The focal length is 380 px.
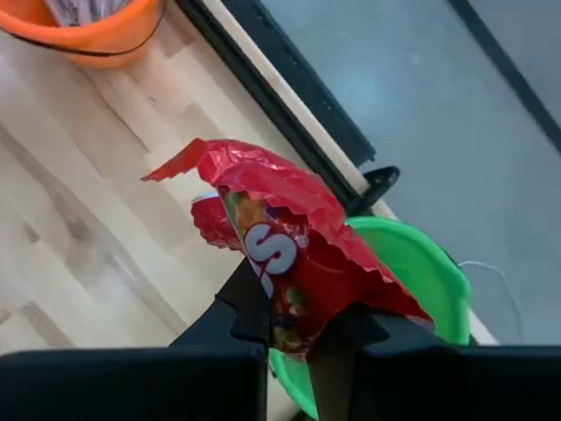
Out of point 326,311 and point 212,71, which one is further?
point 212,71

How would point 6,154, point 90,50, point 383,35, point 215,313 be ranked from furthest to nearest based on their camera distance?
point 383,35
point 6,154
point 90,50
point 215,313

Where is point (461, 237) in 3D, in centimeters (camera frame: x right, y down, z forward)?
(64.7, 9.9, 139.8)

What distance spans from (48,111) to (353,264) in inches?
16.60

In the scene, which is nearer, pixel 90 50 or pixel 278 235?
pixel 278 235

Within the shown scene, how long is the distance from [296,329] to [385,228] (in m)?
0.243

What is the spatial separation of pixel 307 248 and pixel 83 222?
374 mm

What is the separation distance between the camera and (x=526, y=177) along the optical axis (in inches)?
57.69

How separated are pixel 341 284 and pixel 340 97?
1.340 meters

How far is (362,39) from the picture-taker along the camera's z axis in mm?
1372

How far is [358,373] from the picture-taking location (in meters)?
0.062

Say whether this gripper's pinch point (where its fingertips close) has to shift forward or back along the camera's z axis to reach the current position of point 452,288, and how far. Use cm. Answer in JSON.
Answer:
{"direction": "forward", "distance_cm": 20.9}

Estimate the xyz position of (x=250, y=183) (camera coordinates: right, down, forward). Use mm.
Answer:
(-8, -7, 95)

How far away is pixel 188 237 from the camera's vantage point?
1.346ft

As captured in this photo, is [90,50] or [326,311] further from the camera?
[90,50]

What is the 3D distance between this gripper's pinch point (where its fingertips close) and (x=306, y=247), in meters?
0.027

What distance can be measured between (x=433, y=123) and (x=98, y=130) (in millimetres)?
1275

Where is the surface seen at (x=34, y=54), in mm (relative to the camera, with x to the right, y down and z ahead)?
(-264, -168, 389)

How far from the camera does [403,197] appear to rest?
1364 millimetres

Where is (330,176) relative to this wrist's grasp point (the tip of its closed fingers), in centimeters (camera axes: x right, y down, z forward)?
(5.1, -5.6, 31.9)

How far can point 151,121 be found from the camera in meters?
0.409

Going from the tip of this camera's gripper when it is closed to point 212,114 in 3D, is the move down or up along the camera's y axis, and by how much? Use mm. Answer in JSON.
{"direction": "up", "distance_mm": 126}

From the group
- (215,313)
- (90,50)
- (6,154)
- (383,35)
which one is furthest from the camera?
(383,35)

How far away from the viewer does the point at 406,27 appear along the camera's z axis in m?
1.407

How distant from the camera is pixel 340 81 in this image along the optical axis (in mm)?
1345

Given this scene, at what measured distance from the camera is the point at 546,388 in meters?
0.038
